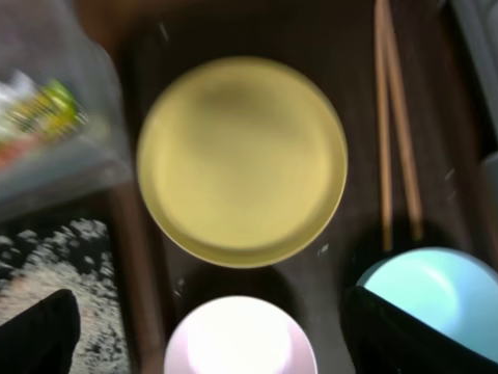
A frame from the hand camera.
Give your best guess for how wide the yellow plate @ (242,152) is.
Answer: 18.5 cm
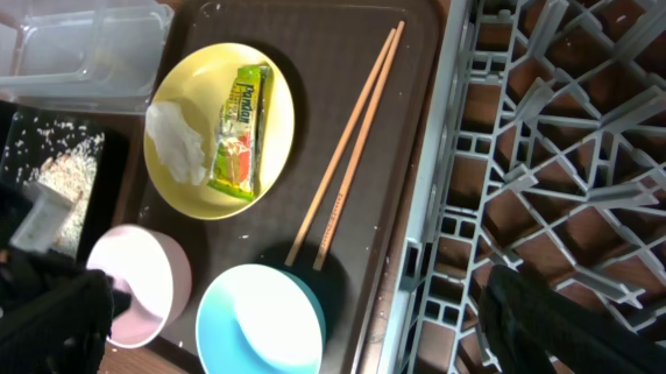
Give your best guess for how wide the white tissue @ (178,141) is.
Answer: 5.1 cm
